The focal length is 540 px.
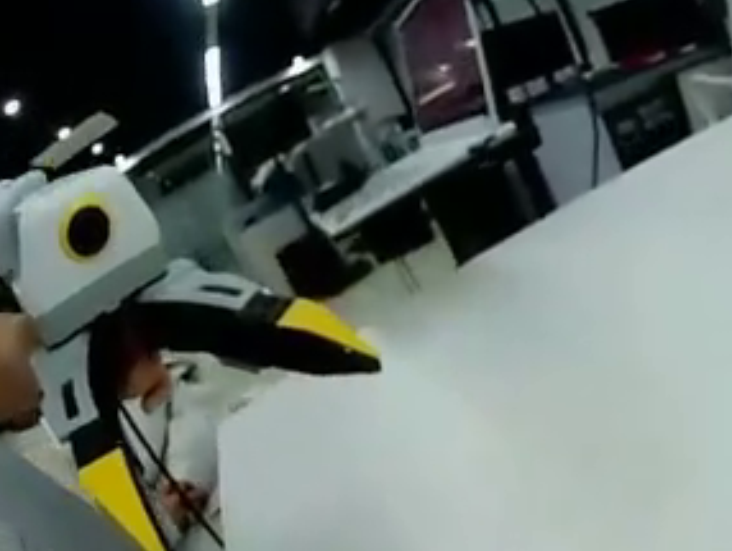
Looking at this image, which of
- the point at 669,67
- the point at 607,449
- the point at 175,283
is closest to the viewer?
the point at 607,449

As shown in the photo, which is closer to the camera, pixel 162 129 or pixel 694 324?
pixel 694 324

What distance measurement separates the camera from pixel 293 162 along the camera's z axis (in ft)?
11.18

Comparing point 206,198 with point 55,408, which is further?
point 206,198

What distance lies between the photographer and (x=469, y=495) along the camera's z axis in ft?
0.85

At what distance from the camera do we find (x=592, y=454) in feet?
0.78

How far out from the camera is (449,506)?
261 mm

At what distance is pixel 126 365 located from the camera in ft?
0.91

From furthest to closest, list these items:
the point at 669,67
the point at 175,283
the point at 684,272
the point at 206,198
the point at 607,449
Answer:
the point at 206,198, the point at 669,67, the point at 684,272, the point at 175,283, the point at 607,449

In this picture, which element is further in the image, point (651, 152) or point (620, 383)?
point (651, 152)

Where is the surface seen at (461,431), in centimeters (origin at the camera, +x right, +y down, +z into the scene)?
(5.6, 9.5, 31.5)

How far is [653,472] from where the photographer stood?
20.5cm

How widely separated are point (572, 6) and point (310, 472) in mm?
3840

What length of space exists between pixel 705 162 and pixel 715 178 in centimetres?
7.4

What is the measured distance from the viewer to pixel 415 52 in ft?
2.67

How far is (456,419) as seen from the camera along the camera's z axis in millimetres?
331

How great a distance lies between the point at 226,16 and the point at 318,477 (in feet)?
13.37

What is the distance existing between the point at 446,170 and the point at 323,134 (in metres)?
2.97

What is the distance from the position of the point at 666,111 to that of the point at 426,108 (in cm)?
142.4

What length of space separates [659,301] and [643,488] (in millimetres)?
169

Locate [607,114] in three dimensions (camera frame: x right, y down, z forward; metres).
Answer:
(0.843, -0.605, 1.762)

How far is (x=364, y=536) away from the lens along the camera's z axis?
10.69 inches

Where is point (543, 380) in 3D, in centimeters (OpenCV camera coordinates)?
(11.0, 6.6, 31.9)
